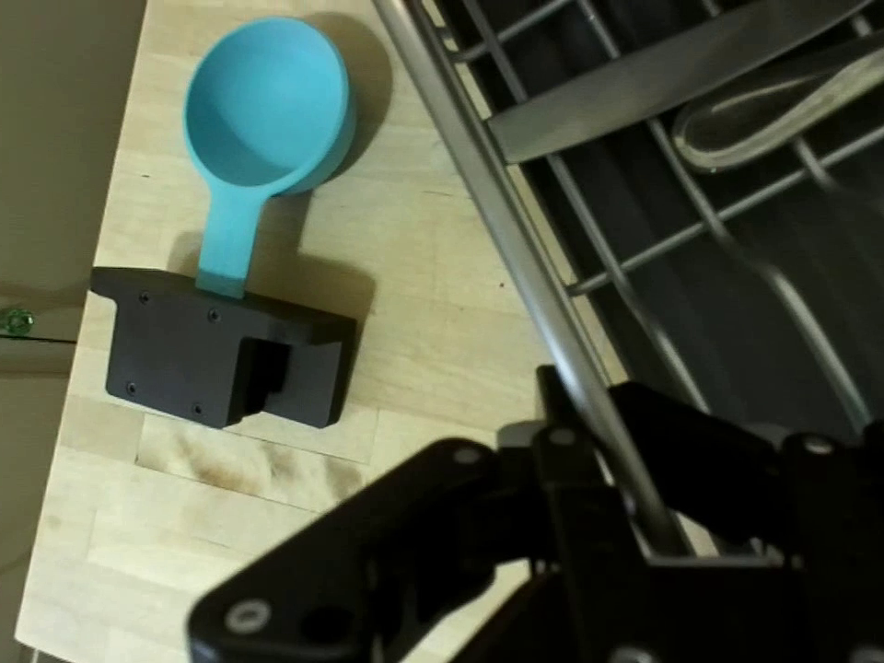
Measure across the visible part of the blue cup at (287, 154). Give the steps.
True size: about 5.9 cm
Edges: (194, 162), (347, 150)
Size in the image = sqrt((347 - 194)^2 + (162 - 150)^2) = 153 px
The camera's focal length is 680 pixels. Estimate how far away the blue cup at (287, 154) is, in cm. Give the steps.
Distance from the camera = focal length * true size / size in the image = 680 * 5.9 / 153 = 26.2 cm
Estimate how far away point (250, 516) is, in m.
0.28
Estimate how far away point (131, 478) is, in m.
0.30
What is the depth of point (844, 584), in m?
0.08
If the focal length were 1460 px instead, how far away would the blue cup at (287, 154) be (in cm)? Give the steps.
Distance from the camera = focal length * true size / size in the image = 1460 * 5.9 / 153 = 56.3 cm
